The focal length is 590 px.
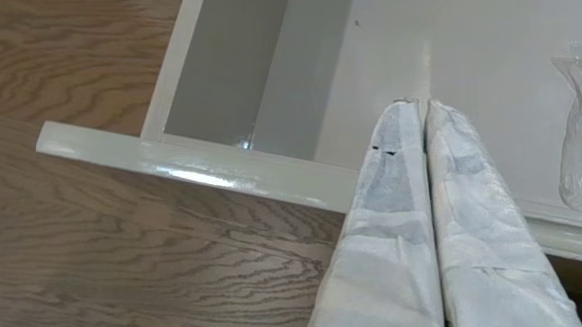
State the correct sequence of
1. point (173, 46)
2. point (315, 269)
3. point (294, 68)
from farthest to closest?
point (315, 269)
point (294, 68)
point (173, 46)

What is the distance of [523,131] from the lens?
490 mm

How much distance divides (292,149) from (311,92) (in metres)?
0.06

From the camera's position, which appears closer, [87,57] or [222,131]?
[222,131]

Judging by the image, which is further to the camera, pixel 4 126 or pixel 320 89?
pixel 4 126

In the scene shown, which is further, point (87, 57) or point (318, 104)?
point (87, 57)

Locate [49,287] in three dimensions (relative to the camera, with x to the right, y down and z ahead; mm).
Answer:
(-385, 199, 1006)

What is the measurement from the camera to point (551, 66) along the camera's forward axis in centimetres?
49.6

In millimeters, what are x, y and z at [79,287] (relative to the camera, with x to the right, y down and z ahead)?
(-332, 196, 989)

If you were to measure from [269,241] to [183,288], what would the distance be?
15.1cm

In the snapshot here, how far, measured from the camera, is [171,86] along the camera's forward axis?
0.42 meters

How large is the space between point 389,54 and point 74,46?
750mm

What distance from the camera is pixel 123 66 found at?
42.01 inches

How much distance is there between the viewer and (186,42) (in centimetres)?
41.9

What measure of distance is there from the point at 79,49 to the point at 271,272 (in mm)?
542

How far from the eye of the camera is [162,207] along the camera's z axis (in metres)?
0.98

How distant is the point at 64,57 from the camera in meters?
1.10

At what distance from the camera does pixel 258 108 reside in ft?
1.81

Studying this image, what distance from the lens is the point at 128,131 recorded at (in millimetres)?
1034

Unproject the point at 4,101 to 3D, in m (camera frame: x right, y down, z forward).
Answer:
(-0.505, -0.113, 1.115)

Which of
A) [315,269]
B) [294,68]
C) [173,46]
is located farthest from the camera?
[315,269]

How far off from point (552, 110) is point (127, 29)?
81.5 centimetres

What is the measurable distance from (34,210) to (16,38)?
333 mm
